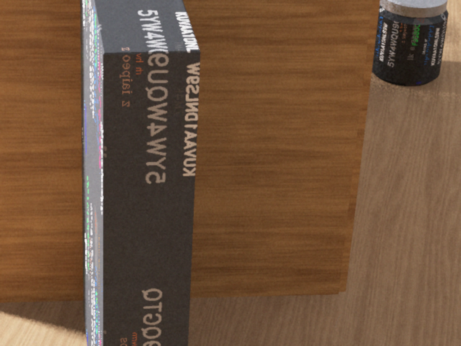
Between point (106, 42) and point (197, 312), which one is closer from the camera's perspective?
point (106, 42)

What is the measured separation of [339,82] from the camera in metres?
0.929

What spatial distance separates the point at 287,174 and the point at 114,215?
27.1 cm

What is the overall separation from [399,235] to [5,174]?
0.363 meters

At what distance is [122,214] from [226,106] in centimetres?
23.0

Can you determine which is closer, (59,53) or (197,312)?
(59,53)

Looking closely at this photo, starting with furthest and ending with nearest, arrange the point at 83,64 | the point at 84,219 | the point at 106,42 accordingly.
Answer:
the point at 84,219 > the point at 83,64 > the point at 106,42

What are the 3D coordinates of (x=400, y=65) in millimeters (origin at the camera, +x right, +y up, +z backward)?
(182, 114, -1349)

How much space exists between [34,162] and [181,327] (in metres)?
0.228

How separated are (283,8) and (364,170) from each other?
34.3 cm

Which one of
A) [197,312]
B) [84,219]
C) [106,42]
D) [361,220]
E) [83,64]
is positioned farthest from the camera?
[361,220]

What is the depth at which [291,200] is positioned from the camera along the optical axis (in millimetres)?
977

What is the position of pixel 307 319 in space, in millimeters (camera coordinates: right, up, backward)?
(61, -116, -997)

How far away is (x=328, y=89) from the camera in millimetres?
931

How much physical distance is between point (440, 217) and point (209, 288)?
0.248 metres

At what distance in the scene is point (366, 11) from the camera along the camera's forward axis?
90.2 centimetres

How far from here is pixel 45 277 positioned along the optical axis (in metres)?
0.989

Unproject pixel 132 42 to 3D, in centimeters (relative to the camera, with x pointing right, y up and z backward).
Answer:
(-5.3, 7.0, -67.9)

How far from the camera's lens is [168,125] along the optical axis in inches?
27.33

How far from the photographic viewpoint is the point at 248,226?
985 mm

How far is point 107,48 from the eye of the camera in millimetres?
671

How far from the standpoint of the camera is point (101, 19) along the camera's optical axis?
70.3cm

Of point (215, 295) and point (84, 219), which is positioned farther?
point (215, 295)
